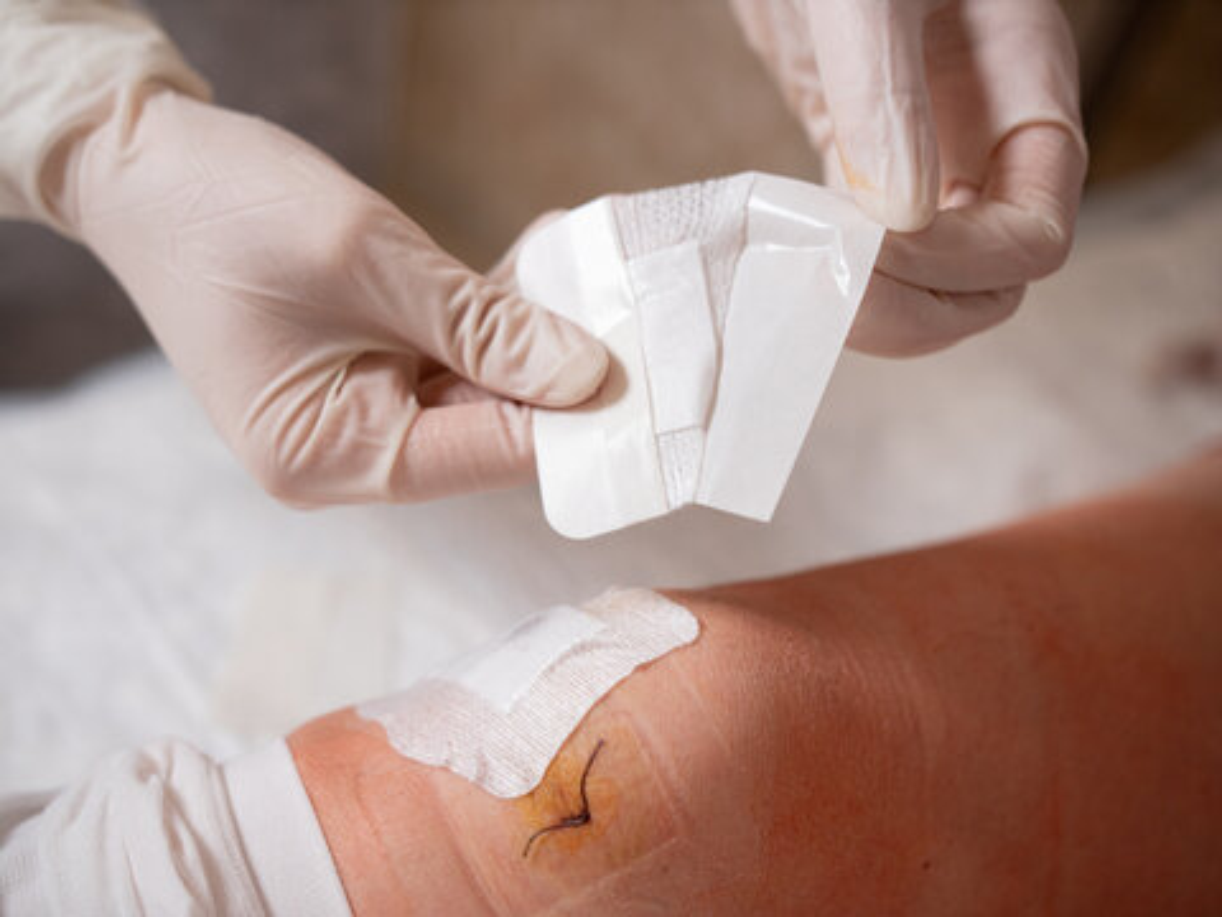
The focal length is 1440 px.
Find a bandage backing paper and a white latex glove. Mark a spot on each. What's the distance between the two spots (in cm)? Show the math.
Bandage backing paper: pixel (696, 342), depth ≈ 33.7 cm
White latex glove: pixel (319, 312), depth ≈ 36.5 cm
Gap across the image ≈ 9.4 cm
Depth gap = 36.5 - 33.7 = 2.8 cm
Straight-line distance = √(gap across the image² + depth gap²) = √(9.4² + 2.8²) = 9.8 cm
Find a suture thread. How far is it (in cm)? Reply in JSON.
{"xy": [571, 818], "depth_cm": 31.6}
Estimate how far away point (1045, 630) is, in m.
0.383
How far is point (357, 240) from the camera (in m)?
0.351
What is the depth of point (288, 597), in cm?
44.6
